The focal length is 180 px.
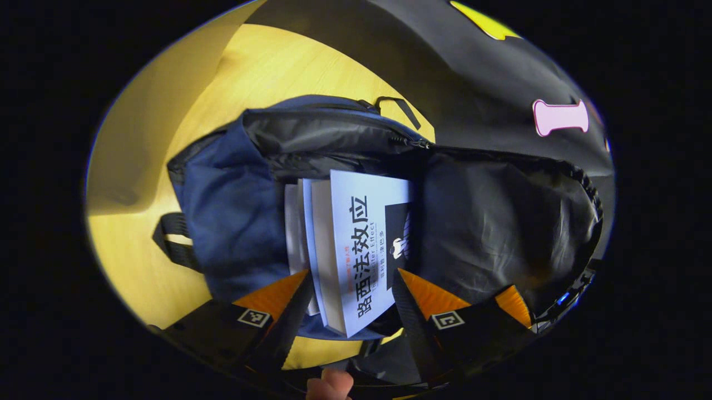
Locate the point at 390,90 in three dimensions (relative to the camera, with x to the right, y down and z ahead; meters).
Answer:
(0.092, -0.329, 0.367)

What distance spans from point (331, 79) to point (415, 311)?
37.9 cm

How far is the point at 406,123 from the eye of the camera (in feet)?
1.278

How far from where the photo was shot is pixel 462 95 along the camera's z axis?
31.1 cm

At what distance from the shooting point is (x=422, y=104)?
410mm

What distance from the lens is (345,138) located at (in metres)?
0.158

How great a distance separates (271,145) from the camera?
0.138 meters

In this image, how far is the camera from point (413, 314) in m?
0.074

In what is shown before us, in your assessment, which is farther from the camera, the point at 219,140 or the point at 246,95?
the point at 246,95

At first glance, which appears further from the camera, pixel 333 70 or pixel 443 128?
pixel 443 128

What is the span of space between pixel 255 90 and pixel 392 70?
0.323 meters

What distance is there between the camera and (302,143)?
0.147m

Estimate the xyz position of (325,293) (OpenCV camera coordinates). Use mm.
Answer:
(-24, 82, 122)

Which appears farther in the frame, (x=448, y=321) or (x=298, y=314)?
(x=298, y=314)

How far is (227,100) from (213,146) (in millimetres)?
100

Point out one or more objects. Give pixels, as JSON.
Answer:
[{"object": "schoolbag", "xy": [233, 222]}]

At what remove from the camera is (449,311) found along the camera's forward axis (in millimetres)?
63

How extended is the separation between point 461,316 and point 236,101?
11.95 inches
